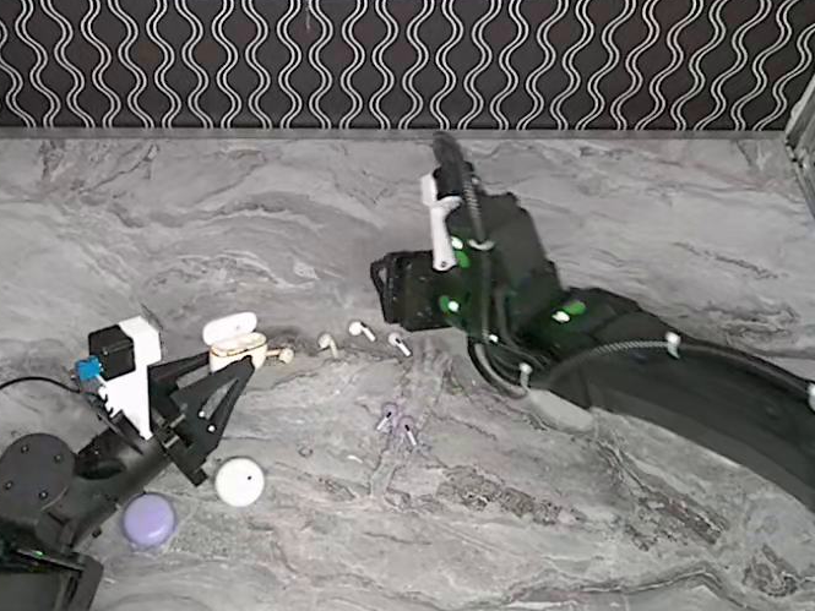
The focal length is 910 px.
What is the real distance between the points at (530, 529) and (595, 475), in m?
0.09
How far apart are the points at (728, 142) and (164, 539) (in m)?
0.88
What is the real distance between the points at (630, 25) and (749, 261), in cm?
32.3
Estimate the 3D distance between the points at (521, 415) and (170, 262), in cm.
44.1
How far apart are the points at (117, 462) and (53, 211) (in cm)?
50.6
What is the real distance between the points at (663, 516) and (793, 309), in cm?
32.5
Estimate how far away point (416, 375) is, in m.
1.00
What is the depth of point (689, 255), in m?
1.11
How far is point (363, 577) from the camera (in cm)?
86.6
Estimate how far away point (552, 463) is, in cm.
93.9
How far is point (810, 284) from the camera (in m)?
1.09
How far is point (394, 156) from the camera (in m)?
1.22
